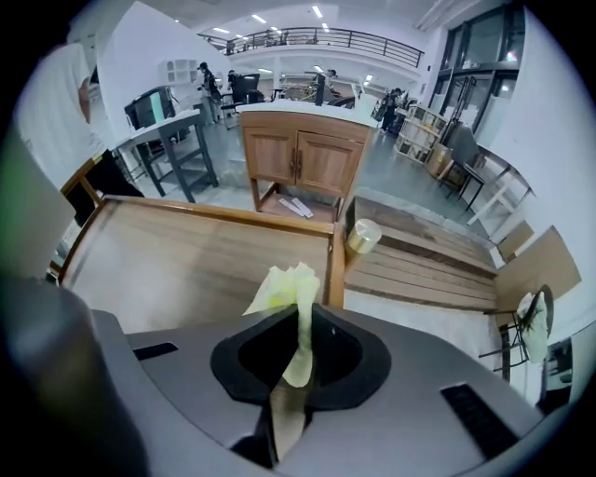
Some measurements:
Query: Checking: how far is the wooden cabinet from my camera right now? Report lengths in centimetres. Digits only.
Result: 59.2
Query: Find the distance between the spot at pixel (408, 191) and the camera. Report lengths in centimetres. Digits only.
Result: 109.8
